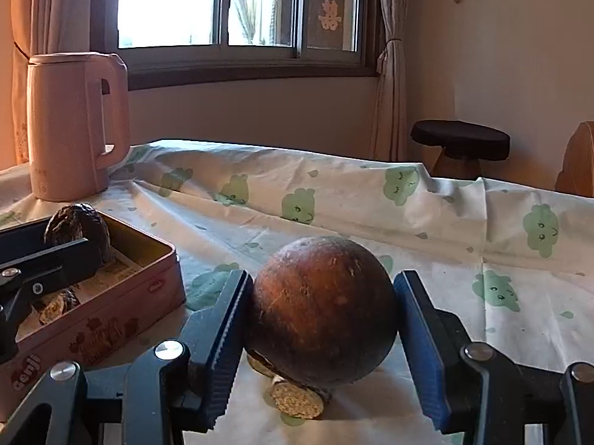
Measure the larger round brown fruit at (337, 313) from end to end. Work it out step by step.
Real size ~ 4.2 cm
Opposite edges: (251, 299), (397, 324)
Apparent size = sqrt((397 - 251)**2 + (324 - 299)**2) = 148 px
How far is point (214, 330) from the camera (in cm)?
8.1
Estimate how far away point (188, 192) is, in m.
0.469
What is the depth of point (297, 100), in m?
1.859
